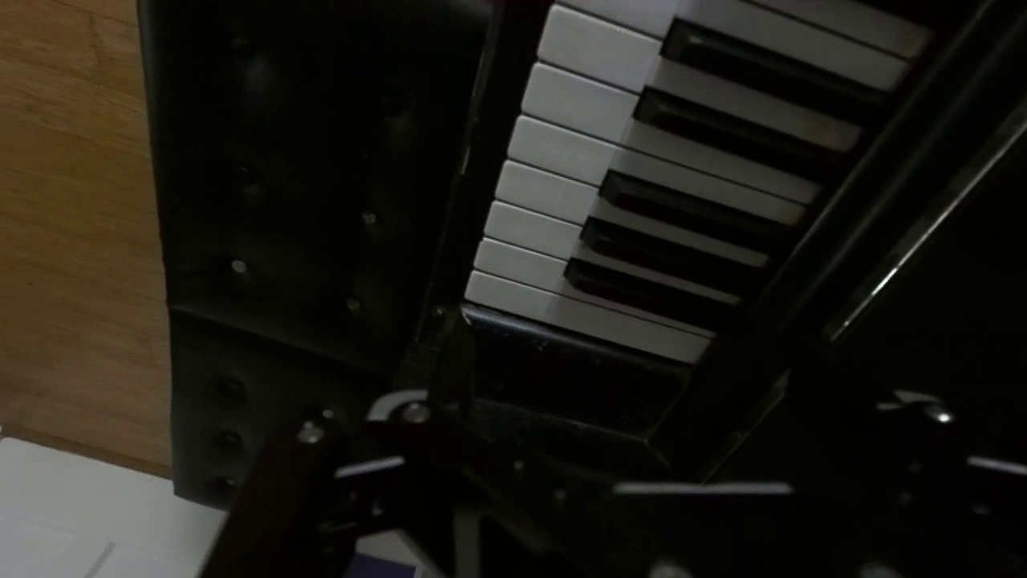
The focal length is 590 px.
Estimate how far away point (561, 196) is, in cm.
28.9
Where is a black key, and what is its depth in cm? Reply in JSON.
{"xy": [704, 49], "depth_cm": 23.2}
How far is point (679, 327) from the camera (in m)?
0.331
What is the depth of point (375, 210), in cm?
64.0
